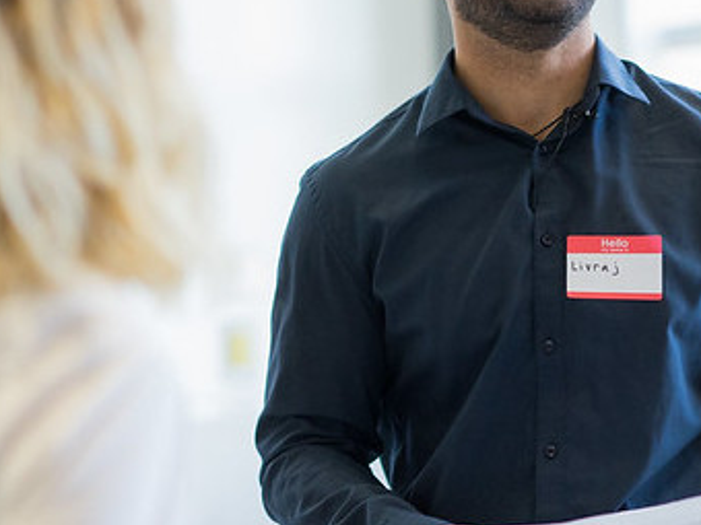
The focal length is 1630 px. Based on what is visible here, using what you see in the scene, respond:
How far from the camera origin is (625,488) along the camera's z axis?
5.68 feet

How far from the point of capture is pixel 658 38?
4.56m

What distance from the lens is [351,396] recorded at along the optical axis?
1.87 meters

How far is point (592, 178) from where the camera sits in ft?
6.08

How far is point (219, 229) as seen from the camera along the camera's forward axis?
1.02 metres

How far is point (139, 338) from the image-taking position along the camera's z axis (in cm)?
89

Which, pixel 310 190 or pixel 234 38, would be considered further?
pixel 234 38

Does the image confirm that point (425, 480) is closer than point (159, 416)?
No

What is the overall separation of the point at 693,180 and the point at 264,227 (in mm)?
2746

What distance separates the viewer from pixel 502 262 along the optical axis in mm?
1824

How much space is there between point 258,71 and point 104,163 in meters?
3.66

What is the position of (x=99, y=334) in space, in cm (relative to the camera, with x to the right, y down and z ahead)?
(-14, 4, 88)

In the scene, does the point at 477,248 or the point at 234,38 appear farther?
the point at 234,38

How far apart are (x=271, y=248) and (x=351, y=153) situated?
255 centimetres

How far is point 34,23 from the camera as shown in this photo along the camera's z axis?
910mm

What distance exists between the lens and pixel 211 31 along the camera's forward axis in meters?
4.43

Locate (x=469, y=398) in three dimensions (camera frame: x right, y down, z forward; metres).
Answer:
(0.13, 0.15, 1.79)

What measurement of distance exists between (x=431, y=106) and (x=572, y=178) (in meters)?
0.19

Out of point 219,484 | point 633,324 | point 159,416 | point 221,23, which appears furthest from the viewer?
point 221,23

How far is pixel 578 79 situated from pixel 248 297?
2.60 metres

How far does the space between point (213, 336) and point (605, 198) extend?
263cm

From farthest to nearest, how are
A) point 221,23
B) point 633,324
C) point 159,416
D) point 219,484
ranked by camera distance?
1. point 221,23
2. point 219,484
3. point 633,324
4. point 159,416

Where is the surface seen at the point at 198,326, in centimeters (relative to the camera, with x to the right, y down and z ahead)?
(-41, 17, 435)
